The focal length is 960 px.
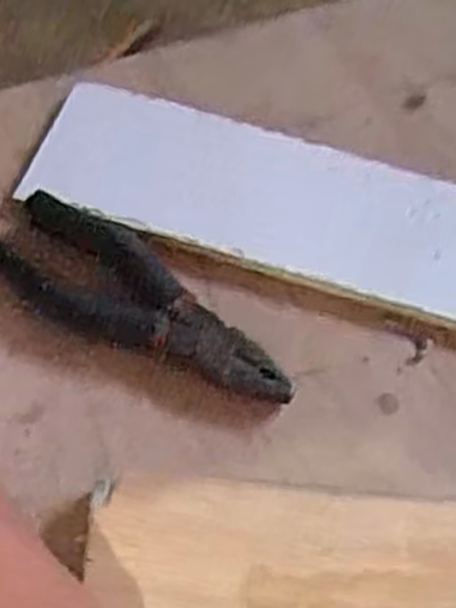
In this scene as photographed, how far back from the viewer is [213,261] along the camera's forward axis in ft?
1.429

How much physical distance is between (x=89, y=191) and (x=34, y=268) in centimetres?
4.3

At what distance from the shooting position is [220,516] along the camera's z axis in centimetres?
36.0

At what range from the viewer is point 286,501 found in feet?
1.201

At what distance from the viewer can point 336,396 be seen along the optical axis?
1.350 ft

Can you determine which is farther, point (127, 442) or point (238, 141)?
point (238, 141)

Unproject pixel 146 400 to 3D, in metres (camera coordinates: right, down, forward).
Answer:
(-0.034, 0.041, 0.403)

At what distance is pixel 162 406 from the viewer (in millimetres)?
402

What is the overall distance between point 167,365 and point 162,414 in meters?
0.021

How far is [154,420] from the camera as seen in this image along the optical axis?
400mm

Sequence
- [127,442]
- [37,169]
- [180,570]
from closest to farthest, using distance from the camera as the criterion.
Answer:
[180,570]
[127,442]
[37,169]

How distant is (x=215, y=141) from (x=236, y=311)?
0.267 feet

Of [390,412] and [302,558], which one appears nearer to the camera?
[302,558]

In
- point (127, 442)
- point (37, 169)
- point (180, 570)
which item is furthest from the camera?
point (37, 169)

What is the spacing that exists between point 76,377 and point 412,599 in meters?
0.166

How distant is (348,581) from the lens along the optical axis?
34.7 cm

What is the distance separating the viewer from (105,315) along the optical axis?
0.422 m

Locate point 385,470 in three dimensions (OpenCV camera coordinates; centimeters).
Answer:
(6.5, 6.9, 39.9)

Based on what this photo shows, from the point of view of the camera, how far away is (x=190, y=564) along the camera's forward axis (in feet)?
1.138

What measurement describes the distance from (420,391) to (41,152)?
20.2 cm

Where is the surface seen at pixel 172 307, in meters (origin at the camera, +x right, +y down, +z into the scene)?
(-0.024, 0.002, 0.418)

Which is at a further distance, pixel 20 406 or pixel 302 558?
pixel 20 406

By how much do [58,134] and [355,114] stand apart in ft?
0.504
